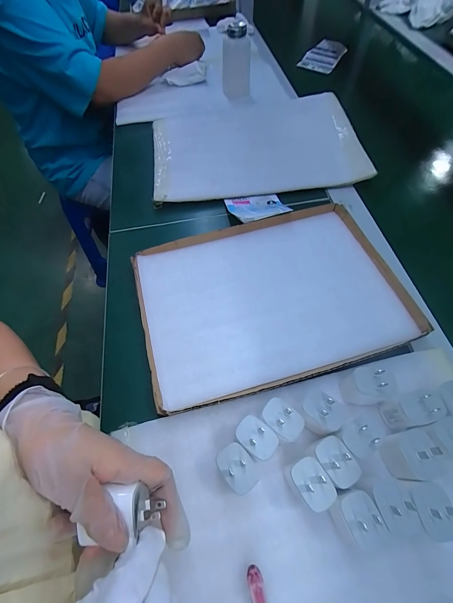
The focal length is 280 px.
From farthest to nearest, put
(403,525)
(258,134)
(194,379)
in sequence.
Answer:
(258,134)
(194,379)
(403,525)

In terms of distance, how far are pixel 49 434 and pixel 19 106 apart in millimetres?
918

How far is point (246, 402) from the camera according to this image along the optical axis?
0.33m

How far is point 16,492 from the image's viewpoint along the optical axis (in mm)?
189

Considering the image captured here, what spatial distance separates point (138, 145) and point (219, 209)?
281 millimetres

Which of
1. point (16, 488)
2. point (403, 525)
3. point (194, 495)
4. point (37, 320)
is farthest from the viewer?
point (37, 320)

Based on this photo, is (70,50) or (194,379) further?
(70,50)

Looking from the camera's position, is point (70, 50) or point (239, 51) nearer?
point (70, 50)

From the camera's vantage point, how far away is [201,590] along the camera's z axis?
0.807 feet

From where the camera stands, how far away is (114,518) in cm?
19.2

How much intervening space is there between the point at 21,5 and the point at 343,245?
76.0 cm

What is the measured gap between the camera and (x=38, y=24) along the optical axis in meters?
0.57

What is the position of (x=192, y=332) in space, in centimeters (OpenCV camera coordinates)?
(-4.7, 4.2, 37.7)

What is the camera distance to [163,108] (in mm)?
667

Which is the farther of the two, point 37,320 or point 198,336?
point 37,320

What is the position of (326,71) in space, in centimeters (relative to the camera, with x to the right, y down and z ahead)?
(28.5, -65.7, 82.2)

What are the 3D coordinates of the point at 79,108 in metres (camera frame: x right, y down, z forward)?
(-0.370, -0.485, 0.697)

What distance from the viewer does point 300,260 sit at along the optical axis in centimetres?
44.0

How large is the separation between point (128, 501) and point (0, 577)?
7.9 cm

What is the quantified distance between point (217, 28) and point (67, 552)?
129.2 cm

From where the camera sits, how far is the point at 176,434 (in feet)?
1.03

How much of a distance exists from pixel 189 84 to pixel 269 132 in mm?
314

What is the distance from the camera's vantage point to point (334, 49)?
0.81m
